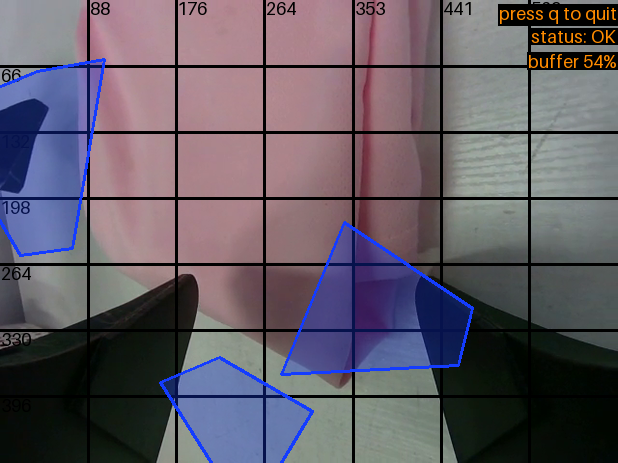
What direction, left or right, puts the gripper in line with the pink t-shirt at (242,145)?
left
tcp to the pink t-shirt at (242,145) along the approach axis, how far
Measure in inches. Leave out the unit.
2.1
